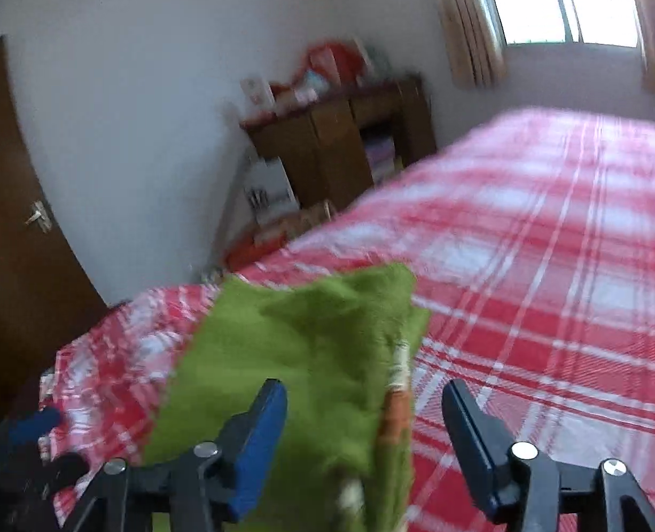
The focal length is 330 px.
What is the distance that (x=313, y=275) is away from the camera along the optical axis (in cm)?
39.3

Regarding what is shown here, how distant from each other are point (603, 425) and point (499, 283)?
173 mm

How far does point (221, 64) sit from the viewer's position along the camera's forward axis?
5.402 feet

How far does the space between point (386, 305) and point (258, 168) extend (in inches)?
69.72

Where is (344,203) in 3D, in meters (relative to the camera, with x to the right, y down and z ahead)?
(0.087, -0.338, 1.748)

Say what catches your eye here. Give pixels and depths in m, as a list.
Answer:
- bed (599, 306): 0.217 m

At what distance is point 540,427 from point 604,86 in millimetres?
2136

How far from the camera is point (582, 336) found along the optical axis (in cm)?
20.1

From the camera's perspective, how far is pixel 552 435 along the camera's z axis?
0.149 m

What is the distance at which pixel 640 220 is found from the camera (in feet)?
0.935

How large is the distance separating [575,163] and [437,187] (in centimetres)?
30.9

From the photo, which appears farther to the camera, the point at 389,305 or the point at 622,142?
the point at 622,142

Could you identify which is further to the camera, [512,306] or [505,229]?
[505,229]

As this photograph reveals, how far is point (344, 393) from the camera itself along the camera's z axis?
0.584 ft

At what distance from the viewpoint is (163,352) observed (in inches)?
13.34

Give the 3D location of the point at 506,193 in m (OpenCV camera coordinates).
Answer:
(0.269, -0.118, 0.442)

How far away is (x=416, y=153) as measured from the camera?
6.909 ft

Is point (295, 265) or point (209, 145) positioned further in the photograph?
point (209, 145)
